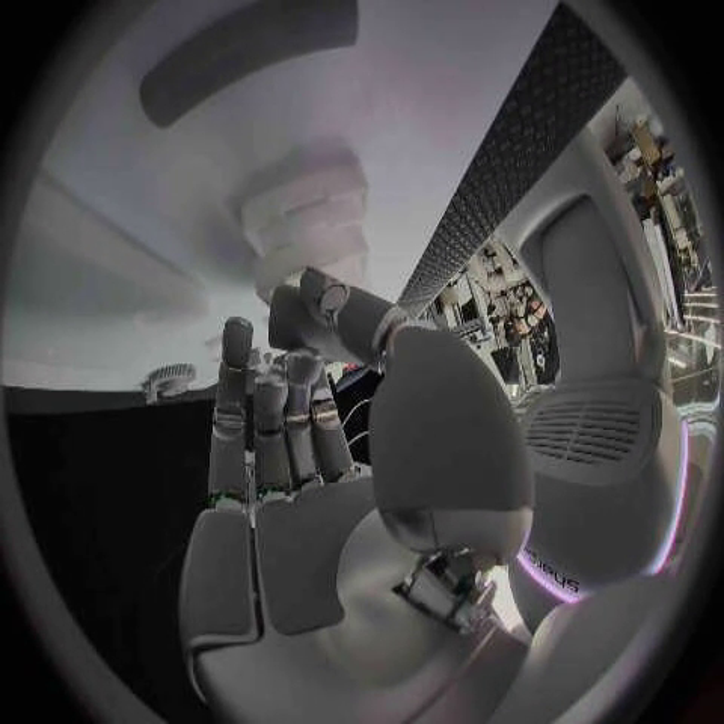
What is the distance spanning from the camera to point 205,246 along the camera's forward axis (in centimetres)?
8.2

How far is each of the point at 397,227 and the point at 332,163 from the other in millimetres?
70

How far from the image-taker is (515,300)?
2060 mm

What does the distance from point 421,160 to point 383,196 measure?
0.088ft

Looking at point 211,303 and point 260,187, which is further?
point 211,303

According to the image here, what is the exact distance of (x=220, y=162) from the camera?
0.051 metres

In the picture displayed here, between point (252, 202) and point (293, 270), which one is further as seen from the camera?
point (293, 270)

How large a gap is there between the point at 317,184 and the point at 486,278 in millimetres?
2625

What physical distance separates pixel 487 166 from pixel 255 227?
0.141 m

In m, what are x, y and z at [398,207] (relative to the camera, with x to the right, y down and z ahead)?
(0.026, -0.076, 0.110)

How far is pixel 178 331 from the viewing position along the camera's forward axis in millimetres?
134

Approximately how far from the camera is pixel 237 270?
0.111 metres

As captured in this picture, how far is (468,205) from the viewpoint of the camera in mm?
130

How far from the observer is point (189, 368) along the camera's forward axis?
0.667 ft

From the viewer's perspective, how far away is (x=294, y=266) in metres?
0.112

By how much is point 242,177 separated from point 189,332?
0.139 meters

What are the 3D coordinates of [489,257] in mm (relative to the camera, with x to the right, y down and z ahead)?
(1606, -1007, 2021)

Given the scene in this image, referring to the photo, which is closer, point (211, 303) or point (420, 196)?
point (420, 196)

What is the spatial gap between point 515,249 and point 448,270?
0.133 m

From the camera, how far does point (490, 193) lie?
11.8 cm

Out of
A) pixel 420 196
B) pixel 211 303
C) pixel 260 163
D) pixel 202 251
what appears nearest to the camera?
pixel 260 163

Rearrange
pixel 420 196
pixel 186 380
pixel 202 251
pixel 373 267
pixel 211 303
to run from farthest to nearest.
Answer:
pixel 186 380
pixel 373 267
pixel 211 303
pixel 420 196
pixel 202 251

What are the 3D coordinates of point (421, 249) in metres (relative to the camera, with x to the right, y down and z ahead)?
(0.059, -0.082, 0.169)
